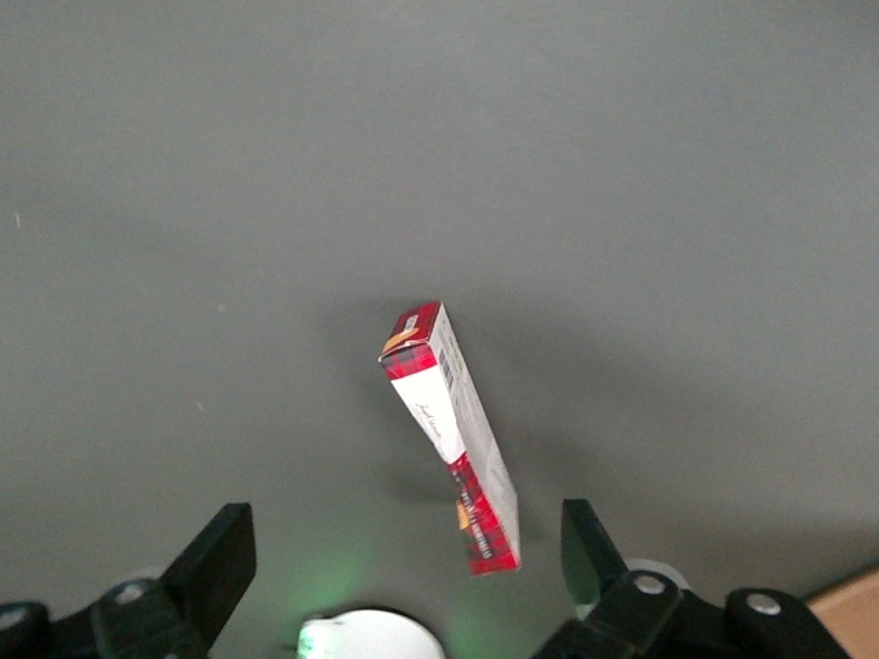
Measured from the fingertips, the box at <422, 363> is twenty-two centimetres away.
